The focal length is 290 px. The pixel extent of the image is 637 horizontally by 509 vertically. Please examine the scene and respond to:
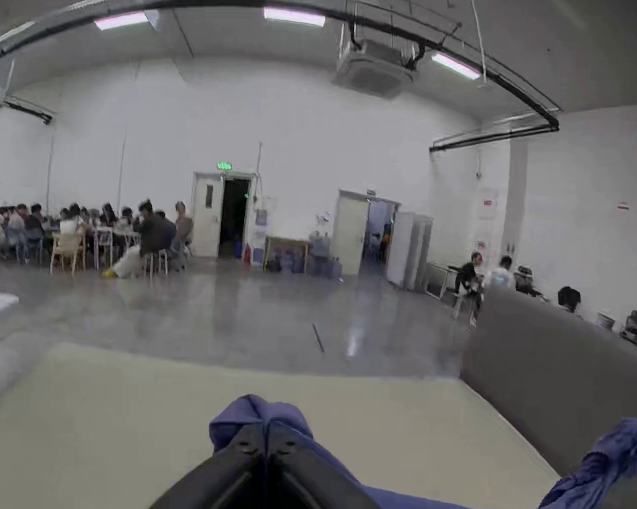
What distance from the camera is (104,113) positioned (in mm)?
5521

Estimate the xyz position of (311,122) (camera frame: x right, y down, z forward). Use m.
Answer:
(-0.059, -3.363, 6.841)

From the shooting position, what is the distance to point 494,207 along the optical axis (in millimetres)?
7271

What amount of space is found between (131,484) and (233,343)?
207.6 cm

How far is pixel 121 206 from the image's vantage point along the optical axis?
19.715 feet

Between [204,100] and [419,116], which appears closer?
[204,100]

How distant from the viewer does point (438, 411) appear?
0.973 m

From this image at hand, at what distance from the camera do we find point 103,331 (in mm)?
2046

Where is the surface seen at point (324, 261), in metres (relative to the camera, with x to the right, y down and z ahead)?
(0.140, 0.155, 6.540)

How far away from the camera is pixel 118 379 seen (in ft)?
2.560

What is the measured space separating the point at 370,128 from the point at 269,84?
276.3cm

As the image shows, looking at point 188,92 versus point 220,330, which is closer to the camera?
point 220,330

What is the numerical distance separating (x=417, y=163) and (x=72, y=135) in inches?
370.01

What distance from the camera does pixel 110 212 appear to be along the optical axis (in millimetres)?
5019

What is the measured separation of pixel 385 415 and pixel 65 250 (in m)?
5.209

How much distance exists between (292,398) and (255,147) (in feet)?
21.899

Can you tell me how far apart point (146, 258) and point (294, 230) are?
3.797 m

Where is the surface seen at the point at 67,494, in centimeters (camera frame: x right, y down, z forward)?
(-53.4, 50.9, 28.6)

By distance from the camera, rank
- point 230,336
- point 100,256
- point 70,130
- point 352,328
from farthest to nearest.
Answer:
point 70,130
point 100,256
point 352,328
point 230,336

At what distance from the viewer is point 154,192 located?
20.336 ft

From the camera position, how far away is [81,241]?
151.90 inches

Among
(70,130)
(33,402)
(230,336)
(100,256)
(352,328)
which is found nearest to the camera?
(33,402)

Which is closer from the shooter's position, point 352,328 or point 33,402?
point 33,402
